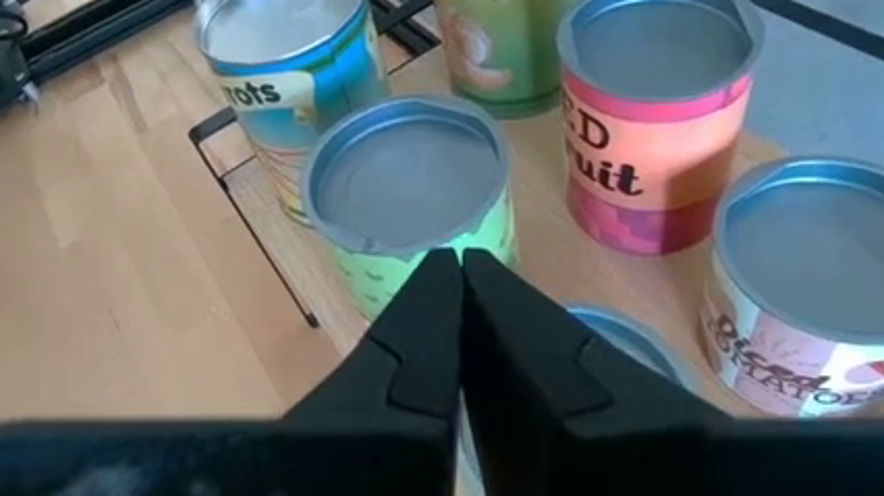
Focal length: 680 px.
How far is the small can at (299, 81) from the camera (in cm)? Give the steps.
True size ~ 6.0 cm
Edge pixels: (237, 114), (376, 41)
Size in the image = sqrt((376 - 237)**2 + (114 - 41)**2) = 157 px
Depth = focal length * true size / size in the image = 680 * 6.0 / 157 = 26.0 cm
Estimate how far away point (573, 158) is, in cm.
25.3
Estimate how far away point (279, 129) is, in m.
0.26
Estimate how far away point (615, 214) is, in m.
0.25
